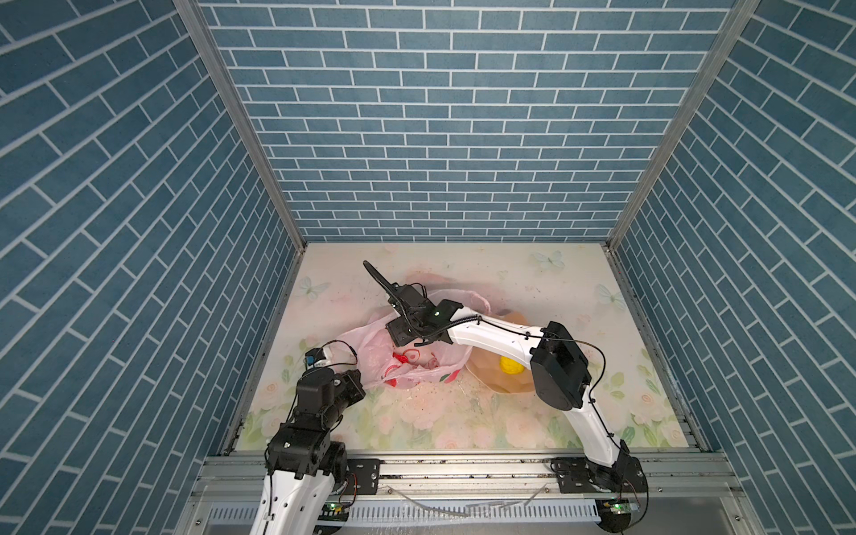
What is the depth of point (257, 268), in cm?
99.4
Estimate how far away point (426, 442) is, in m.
0.803
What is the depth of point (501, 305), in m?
1.060
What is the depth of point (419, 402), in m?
0.863
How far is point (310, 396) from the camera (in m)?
0.576
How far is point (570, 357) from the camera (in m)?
0.556
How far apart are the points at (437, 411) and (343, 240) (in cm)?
74.6
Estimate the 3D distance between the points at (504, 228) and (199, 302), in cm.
94.1
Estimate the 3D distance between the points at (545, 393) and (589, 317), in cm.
55.9
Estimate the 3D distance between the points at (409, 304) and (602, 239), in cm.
92.9
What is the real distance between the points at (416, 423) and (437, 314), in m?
0.348
